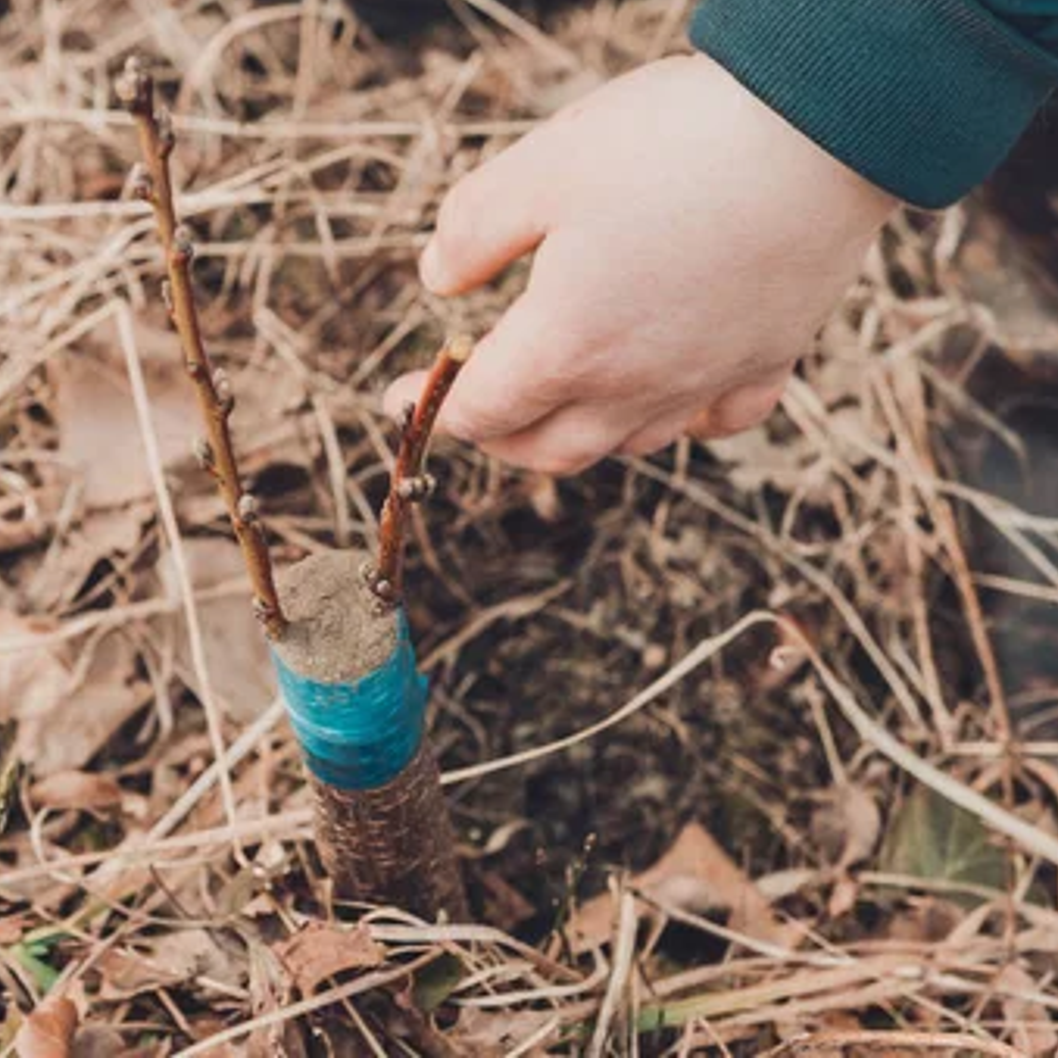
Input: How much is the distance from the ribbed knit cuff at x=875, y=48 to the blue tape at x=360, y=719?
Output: 20.4 centimeters
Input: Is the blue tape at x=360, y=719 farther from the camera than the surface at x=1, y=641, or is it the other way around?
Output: the surface at x=1, y=641
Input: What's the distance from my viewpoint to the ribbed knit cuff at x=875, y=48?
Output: 61.8 centimeters
